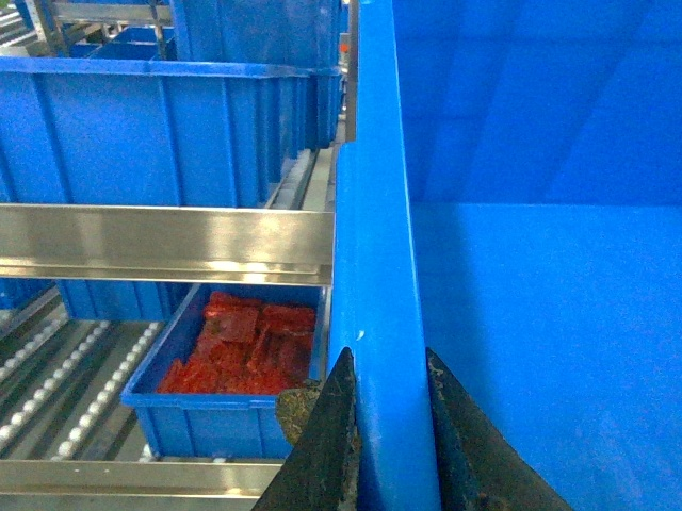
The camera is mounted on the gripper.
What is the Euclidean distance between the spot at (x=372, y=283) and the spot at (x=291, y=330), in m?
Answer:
That's roughly 0.932 meters.
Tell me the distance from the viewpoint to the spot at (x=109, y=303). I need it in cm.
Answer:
Its depth is about 111.0 centimeters.
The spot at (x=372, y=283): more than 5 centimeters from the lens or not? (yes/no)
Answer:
Yes.
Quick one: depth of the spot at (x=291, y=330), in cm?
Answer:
The depth is 100.9 centimeters.
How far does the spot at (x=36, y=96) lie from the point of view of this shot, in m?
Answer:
It's about 0.430 meters away.
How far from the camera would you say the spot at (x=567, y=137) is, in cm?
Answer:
Estimated at 27.8 centimeters.
